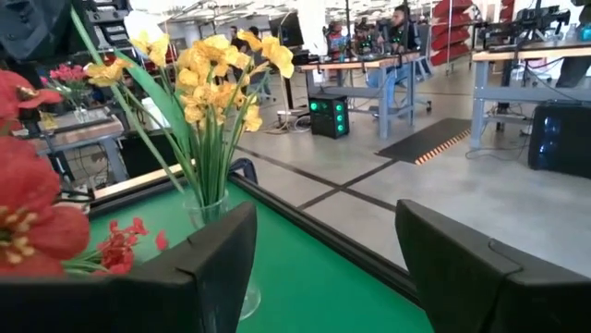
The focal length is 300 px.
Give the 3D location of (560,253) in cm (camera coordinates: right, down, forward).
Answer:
(128.4, 43.0, 142.9)

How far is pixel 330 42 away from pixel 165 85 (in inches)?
140.46

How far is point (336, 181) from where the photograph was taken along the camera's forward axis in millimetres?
2421

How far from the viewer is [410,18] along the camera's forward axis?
3.313 metres

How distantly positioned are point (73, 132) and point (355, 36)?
290.9cm

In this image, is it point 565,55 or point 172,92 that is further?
point 565,55

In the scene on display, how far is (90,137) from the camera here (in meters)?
1.628

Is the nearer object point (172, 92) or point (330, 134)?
point (172, 92)

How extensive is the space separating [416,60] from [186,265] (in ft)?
12.409

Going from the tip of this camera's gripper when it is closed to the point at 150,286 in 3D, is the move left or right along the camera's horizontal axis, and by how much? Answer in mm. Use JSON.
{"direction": "left", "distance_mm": 32}

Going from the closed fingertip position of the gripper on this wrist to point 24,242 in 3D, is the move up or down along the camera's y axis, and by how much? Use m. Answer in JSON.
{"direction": "down", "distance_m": 0.023}

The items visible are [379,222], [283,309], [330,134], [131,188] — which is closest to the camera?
[283,309]

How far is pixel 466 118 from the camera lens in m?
3.396

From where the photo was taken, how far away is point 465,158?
8.229 feet

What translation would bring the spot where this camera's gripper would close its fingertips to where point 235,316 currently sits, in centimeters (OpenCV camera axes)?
(-2.7, 2.3, -2.7)

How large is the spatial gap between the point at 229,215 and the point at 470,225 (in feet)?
6.384

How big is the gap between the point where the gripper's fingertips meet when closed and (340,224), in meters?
1.834

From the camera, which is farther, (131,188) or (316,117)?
(316,117)

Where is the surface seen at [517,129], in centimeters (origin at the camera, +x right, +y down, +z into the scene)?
(219.5, -34.7, 291.6)

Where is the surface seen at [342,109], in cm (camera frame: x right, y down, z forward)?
(53.4, -61.0, 334.0)

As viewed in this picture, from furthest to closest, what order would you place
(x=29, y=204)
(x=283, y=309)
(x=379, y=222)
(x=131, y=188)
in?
1. (x=379, y=222)
2. (x=131, y=188)
3. (x=283, y=309)
4. (x=29, y=204)

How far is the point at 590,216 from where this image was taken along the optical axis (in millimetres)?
1648

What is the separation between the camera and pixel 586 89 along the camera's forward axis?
2.005 m

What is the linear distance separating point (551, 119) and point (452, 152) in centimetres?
73.5

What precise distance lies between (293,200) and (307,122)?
187.9cm

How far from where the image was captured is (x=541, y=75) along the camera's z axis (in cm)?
235.4

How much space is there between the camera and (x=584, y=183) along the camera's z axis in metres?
1.943
